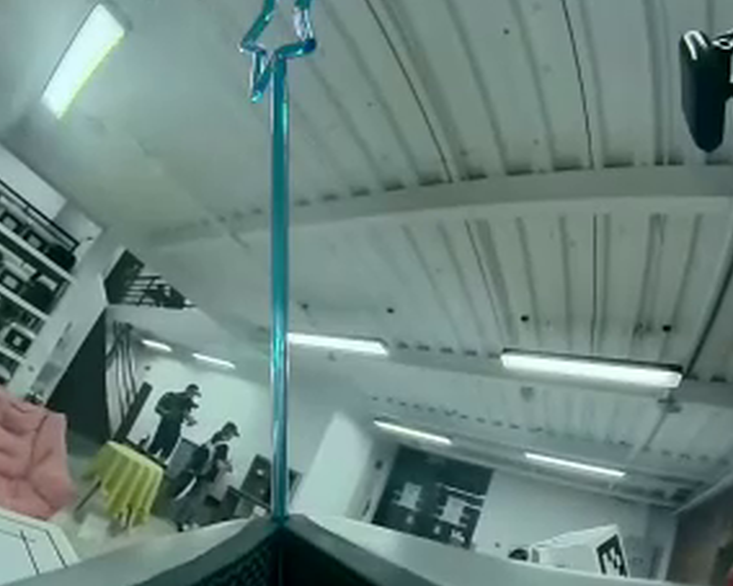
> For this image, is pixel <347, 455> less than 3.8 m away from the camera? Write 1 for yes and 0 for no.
0
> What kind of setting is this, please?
A large indoor workshop-like space
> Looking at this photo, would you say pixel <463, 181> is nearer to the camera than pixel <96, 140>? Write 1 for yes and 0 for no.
1
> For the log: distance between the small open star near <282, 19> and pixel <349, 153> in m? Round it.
0.8
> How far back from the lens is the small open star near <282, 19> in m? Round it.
1.6
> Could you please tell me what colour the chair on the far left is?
The chair on the far left is pink.
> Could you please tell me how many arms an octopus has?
An octopus has eight arms.
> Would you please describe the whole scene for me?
The view is tilted and looks up towards a pale ribbed ceiling with several bright strip lights. A shiny blue-green stick with a star outline at its top rises through the middle of the view. In the background on the left are two people in dark clothes and caps, along with some shelves and seating.
